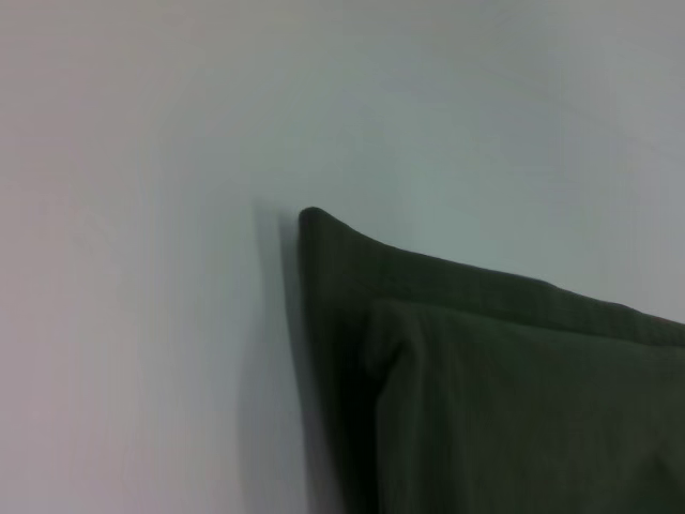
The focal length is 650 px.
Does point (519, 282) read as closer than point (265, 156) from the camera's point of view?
No

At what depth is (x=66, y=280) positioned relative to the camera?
0.180 metres

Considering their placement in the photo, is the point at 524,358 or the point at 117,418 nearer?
the point at 117,418

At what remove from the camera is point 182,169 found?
223mm

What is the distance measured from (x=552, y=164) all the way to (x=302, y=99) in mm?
177

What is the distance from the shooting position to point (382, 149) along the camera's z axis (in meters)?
0.296

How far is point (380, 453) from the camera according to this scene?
20.4 cm

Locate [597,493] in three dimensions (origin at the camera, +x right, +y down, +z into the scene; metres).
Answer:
(0.102, 0.090, 0.256)

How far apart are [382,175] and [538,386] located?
10.9 cm

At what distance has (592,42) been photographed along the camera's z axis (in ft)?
1.768

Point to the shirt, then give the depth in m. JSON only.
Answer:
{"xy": [482, 375], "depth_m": 0.240}

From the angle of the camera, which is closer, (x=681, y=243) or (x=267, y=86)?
(x=267, y=86)

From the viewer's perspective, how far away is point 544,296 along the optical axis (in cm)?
30.0

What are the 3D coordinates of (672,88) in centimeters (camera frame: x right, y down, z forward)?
(30.9, -15.8, 60.3)

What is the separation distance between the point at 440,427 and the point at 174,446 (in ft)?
0.295

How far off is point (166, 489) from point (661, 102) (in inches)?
21.61

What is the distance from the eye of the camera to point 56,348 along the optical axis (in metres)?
0.169

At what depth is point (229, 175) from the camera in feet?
0.767
